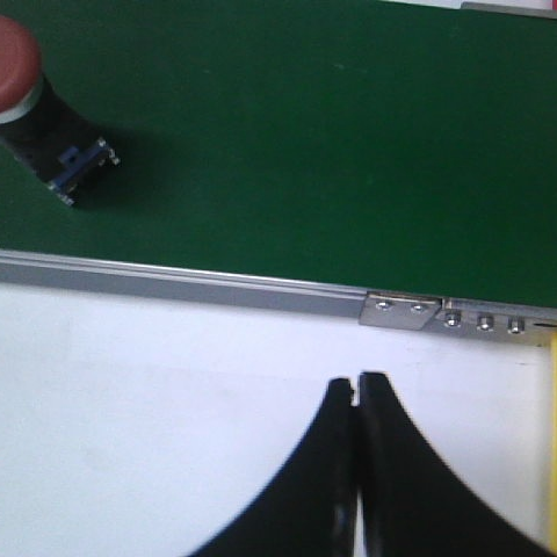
[INFO] finger-to-red button at pixel [13, 51] gap (centimeters): 15.8
